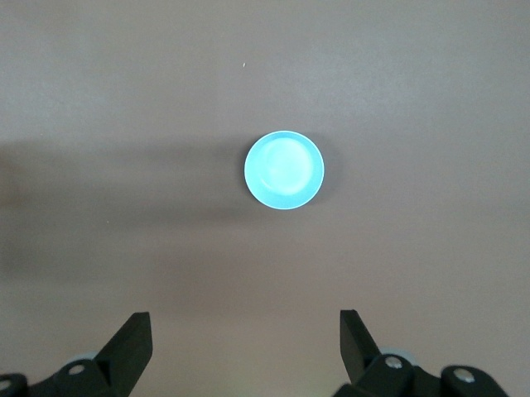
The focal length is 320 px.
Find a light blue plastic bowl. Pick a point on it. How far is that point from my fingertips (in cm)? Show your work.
Where the fingertips would meet: at (246, 316), depth ≈ 16.4 cm
Light blue plastic bowl: at (284, 165), depth ≈ 51.2 cm
Forward = object depth - fingertip depth = 51.2 - 16.4 = 34.8 cm
Right of the fingertips ≈ 3.8 cm
Down from the fingertips ≈ -11.5 cm
Distance = √(forward² + right² + down²) = √(34.8² + 3.8² + (-11.5)²) = 36.8 cm
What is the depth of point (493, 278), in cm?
53.9
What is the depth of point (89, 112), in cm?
52.0
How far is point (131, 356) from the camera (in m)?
0.127
